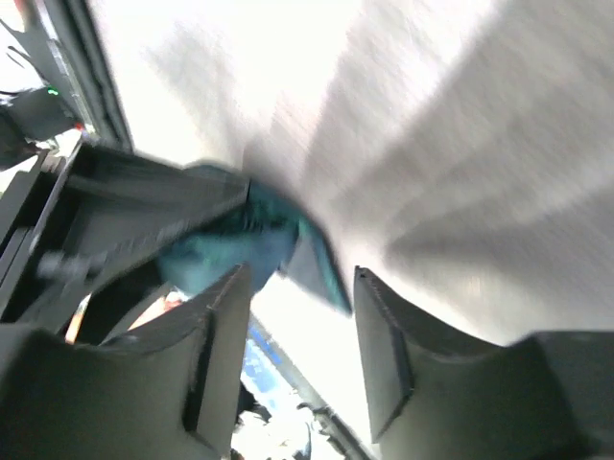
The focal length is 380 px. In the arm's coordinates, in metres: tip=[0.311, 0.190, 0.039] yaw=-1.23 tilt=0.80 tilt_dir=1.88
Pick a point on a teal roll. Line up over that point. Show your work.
Teal roll: pixel (239, 245)
Going straight down, the gripper lands at: (351, 235)
Offset right in the picture: about -0.040 m
Offset up in the picture: about -0.015 m
Picture right, in the arm's axes = (cos(yaw), sin(yaw)) = (cos(-1.23), sin(-1.23)) = (0.334, -0.942)
Picture up, in the arm's axes = (-sin(yaw), cos(yaw)) = (0.942, 0.334)
Move = offset right * picture right + offset up * picture up = -0.040 * (0.334, -0.942) + (-0.015) * (0.942, 0.334) = (-0.027, 0.033) m
New position = tip + move = (0.311, 0.190) + (-0.027, 0.033) = (0.284, 0.223) m
Distance to move = sqrt((-0.027)^2 + 0.033^2) = 0.043 m
Lined up to begin with (within 0.02 m)? 0.043 >= 0.02, so no
